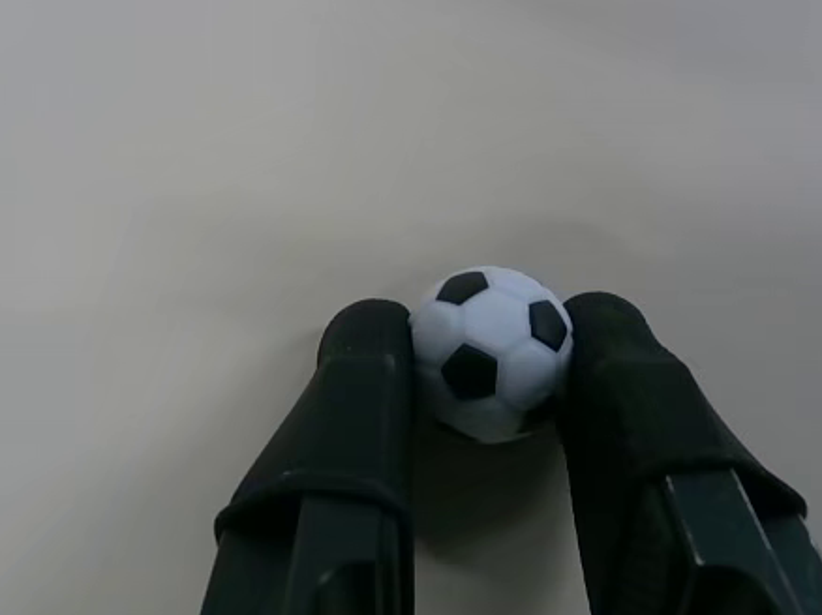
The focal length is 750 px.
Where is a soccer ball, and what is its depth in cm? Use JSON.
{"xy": [492, 332], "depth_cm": 8.3}
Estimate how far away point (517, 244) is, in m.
0.121
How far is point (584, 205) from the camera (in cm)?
12.5
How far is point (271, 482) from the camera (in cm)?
6.3
